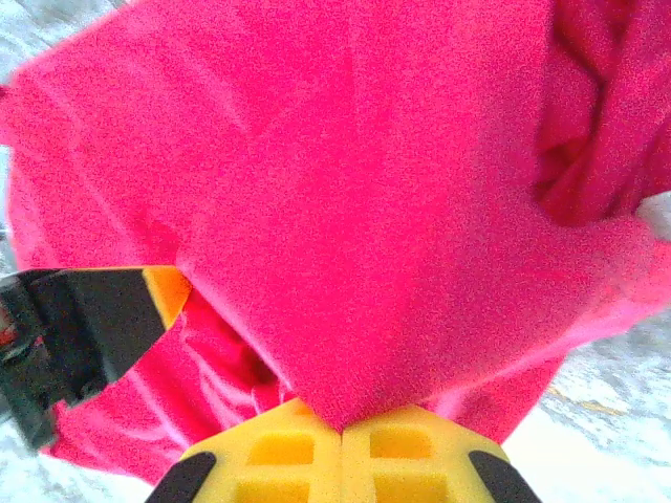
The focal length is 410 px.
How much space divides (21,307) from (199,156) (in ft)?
0.52

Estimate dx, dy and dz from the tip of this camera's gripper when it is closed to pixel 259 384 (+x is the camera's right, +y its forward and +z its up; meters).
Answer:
(-0.051, 0.172, -0.050)

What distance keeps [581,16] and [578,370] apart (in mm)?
157

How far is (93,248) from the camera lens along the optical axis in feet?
1.16

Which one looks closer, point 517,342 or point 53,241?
point 517,342

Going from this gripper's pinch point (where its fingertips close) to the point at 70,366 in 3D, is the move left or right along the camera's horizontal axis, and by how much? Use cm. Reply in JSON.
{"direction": "left", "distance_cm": 12.8}

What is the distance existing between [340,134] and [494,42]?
82 millimetres

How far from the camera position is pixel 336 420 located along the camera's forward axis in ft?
0.24

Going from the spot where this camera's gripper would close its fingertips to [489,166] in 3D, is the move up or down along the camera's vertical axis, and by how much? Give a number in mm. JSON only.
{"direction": "up", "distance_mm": 70}

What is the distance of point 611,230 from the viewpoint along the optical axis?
159 mm

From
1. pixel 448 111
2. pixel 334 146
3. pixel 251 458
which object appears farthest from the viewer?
pixel 334 146

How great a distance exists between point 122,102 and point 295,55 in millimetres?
170

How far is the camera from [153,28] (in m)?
0.30

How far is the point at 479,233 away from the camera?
0.15 m

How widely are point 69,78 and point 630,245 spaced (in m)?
0.43

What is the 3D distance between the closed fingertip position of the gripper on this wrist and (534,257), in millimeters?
104

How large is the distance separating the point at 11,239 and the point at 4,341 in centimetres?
37.7

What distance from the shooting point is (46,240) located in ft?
1.29

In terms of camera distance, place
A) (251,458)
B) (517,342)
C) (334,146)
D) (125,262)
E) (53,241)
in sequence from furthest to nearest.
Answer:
(53,241) → (125,262) → (334,146) → (517,342) → (251,458)

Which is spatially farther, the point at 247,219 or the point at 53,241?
the point at 53,241

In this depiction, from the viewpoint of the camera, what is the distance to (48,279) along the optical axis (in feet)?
0.62

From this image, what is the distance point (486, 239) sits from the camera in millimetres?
155

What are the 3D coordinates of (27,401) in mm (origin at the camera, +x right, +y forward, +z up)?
(-122, 160, -59)

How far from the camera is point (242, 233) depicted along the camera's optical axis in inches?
8.85

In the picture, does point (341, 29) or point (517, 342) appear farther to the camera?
point (341, 29)

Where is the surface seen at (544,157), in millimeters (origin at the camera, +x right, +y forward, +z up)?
(93, 182, 42)

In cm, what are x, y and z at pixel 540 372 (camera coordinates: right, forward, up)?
(9.6, 19.2, -5.7)
